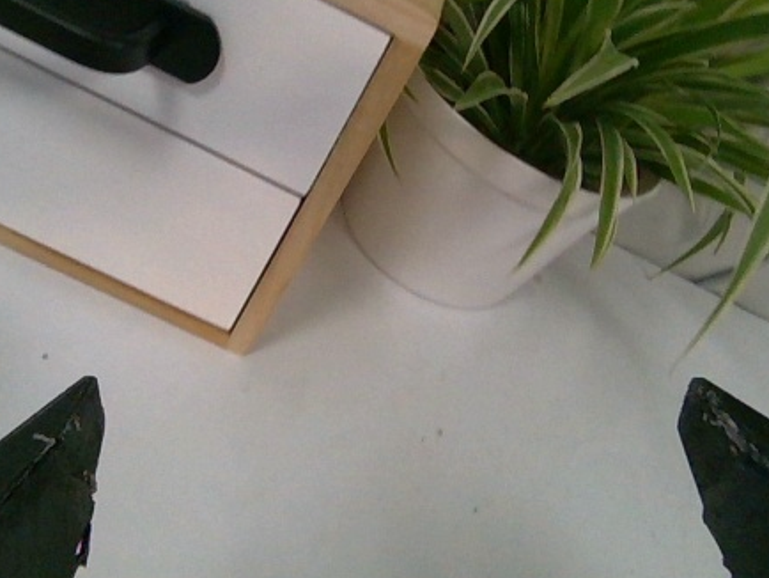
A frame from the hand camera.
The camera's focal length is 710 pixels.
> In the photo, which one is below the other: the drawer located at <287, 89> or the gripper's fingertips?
the gripper's fingertips
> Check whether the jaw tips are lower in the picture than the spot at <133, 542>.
no
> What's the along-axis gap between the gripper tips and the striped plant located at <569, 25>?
11.7 in
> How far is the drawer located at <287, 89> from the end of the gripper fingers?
7.2 in
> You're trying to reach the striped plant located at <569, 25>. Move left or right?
right
